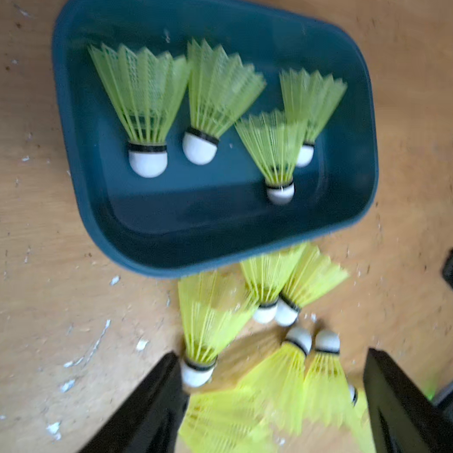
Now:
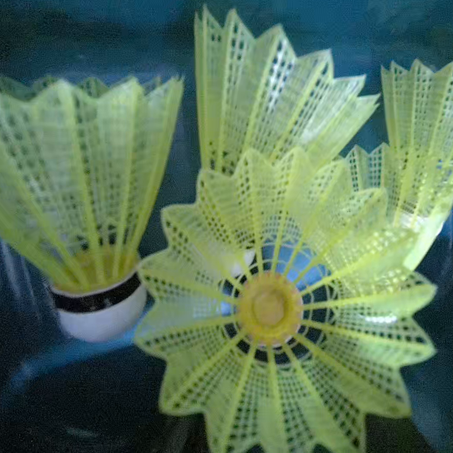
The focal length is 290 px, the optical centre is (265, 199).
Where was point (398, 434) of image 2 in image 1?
on the gripper
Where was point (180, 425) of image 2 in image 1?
on the gripper
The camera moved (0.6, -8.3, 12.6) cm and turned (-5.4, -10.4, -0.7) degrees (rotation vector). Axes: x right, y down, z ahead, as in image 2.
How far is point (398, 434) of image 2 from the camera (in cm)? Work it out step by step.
In image 1: it moves with the camera, so can't triangulate
Depth by eye ≈ 6.1 cm
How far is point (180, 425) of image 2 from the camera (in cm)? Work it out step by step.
In image 1: it moves with the camera, so can't triangulate
Depth by eye ≈ 6.7 cm
